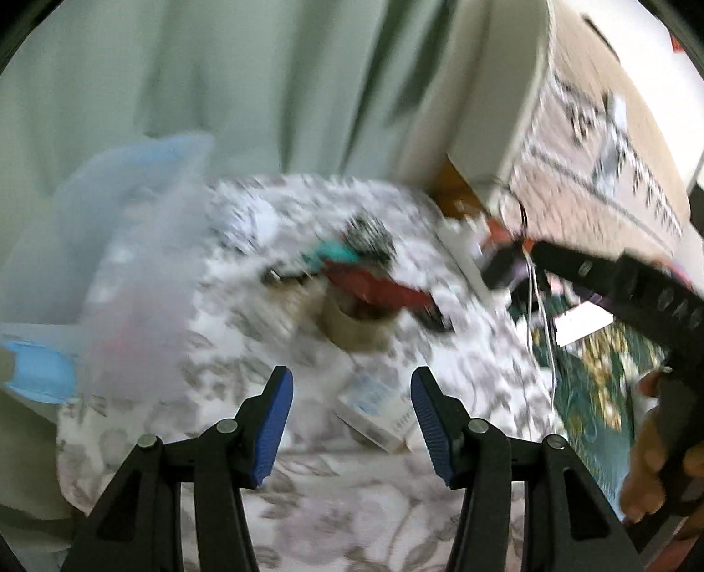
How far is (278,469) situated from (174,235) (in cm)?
35.8

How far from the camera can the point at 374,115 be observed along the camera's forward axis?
1.388 ft

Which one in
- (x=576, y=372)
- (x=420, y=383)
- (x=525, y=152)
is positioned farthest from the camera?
(x=576, y=372)

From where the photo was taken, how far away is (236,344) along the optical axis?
27.1 cm

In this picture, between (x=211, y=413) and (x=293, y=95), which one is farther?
(x=293, y=95)

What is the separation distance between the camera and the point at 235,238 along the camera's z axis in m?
0.34

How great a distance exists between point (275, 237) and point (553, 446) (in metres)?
0.39

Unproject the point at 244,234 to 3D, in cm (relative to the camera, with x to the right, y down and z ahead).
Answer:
(-13.8, -6.7, 33.6)

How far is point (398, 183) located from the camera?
1.909 ft

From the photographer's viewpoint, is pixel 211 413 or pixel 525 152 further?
pixel 525 152

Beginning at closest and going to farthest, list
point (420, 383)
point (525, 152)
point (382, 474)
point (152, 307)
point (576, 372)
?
point (420, 383) → point (382, 474) → point (152, 307) → point (525, 152) → point (576, 372)

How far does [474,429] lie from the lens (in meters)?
0.07

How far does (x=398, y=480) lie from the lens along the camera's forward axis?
194mm

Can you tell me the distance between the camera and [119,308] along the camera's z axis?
26.1 cm

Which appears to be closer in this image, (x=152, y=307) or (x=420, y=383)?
(x=420, y=383)

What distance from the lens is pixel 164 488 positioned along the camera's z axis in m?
0.05

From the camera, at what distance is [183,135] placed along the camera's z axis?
0.851ft

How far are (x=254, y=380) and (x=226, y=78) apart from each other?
16.77 inches

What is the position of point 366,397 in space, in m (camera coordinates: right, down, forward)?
(0.013, 0.099, 0.234)

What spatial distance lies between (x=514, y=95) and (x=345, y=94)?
0.27m

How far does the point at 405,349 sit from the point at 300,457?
0.17 m

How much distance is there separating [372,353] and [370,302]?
0.06 m

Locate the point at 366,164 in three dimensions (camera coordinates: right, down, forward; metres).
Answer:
(0.029, -0.243, 0.523)
